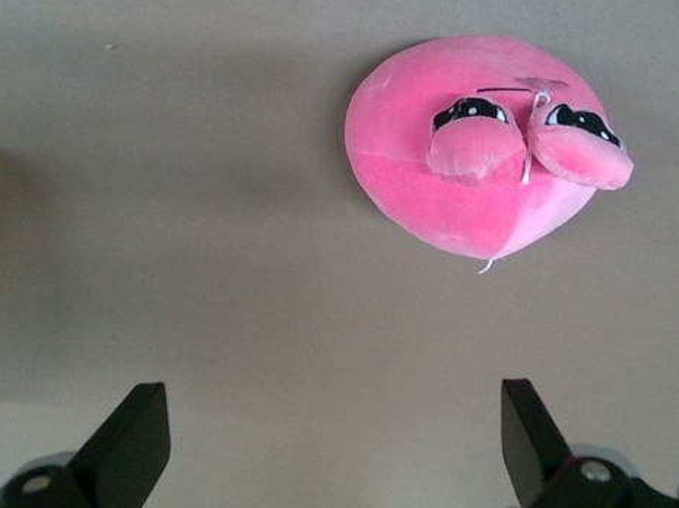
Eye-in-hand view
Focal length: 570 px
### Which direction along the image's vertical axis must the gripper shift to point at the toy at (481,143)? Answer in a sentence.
To face the toy at (481,143) head-on, the arm should shift in its camera frame up.

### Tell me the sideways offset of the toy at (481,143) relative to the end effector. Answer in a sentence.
To be in line with the toy at (481,143), the fingertips should slide 2.6 inches to the right.

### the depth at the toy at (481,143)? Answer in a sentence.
The camera sees the toy at (481,143) at a depth of 11.1 inches.

